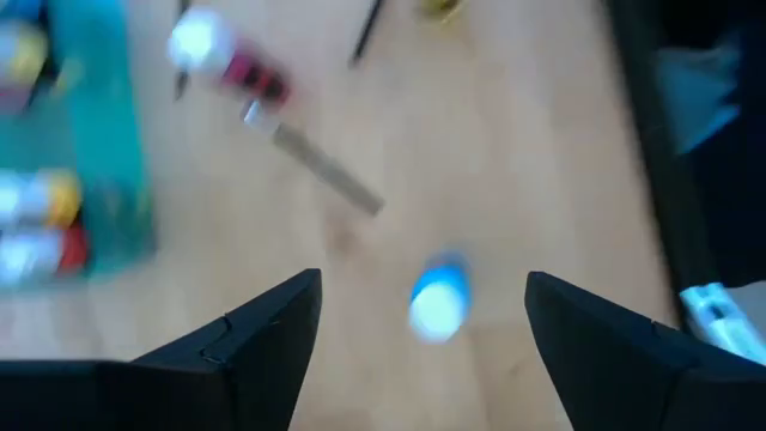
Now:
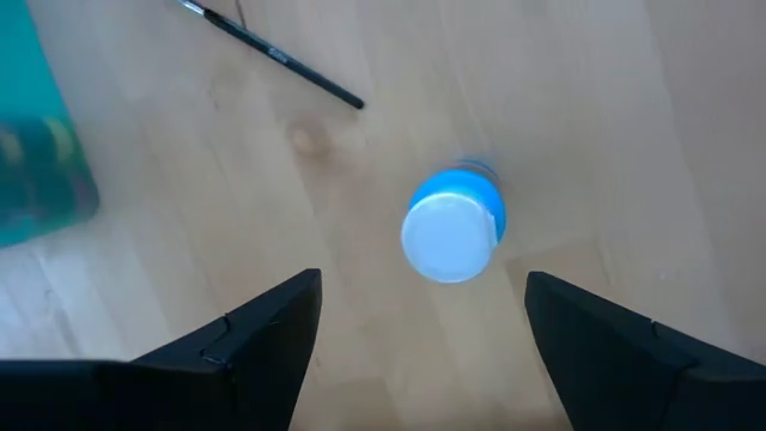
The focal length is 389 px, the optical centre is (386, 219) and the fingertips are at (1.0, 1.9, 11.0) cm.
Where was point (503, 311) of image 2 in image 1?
[462, 368]
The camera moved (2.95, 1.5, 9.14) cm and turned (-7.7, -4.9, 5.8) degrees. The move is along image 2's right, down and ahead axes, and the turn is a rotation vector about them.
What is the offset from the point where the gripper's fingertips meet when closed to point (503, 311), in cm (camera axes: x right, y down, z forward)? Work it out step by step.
Match in image 1: (462, 368)
Lens distortion: small
Corrected for the turn = (462, 368) rotated by (7.7, 4.9, -5.8) degrees = (505, 303)
Parallax in y = 303 - 311 = -8 px, too small to triangulate
Estimated depth ≈ 21.3 cm
Right of the camera = (x - centre x) · depth / focal length = (503 - 386) · 21.3 / 389 = 6.4 cm
Down from the camera = (y - centre y) · depth / focal length = (311 - 219) · 21.3 / 389 = 5.0 cm
From the fingertips = (right, down, depth) - fingertips = (6.4, 5.0, 21.3) - (1.0, 1.9, 11.0) = (5.4, 3.1, 10.3) cm
Between the fingers? no
